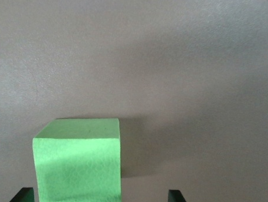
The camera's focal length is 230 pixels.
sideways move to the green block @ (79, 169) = left: 0.015 meters
